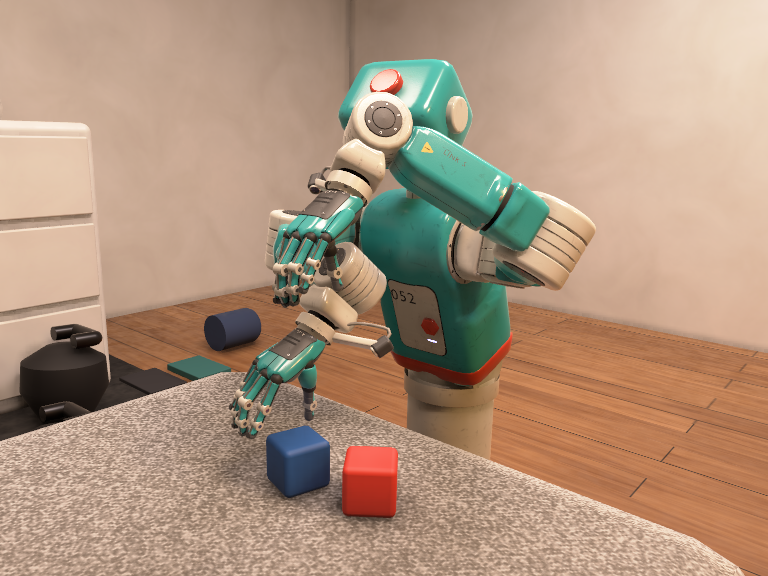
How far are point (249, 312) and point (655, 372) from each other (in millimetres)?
1757

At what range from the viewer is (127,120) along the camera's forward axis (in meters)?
3.156

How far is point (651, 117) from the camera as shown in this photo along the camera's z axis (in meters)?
3.087

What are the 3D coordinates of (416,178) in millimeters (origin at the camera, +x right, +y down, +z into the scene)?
(30, -103, 598)

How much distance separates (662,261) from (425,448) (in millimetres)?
2797

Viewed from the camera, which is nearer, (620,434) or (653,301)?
(620,434)

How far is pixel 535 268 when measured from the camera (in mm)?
619

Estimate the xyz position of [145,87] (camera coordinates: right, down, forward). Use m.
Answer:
(-1.194, -1.004, 3.200)

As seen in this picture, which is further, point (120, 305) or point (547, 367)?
point (120, 305)

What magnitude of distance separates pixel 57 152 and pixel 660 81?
8.587ft

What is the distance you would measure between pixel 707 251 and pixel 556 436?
4.991 feet

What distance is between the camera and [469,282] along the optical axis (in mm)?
940

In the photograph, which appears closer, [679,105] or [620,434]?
[620,434]

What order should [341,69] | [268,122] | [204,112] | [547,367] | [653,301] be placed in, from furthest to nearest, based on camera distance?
[341,69] → [268,122] → [204,112] → [653,301] → [547,367]

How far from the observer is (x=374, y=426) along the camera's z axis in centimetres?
77.5

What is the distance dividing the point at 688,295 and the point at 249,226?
7.997 feet

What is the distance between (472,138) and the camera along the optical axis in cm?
374.2

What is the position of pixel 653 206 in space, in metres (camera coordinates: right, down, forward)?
(1.328, -0.402, 3.148)

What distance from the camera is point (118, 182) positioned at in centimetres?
317.3

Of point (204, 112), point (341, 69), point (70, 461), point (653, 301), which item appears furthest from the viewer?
point (341, 69)

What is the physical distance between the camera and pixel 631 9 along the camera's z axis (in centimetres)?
306.7

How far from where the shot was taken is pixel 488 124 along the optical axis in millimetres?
3660

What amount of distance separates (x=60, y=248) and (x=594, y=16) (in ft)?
8.758
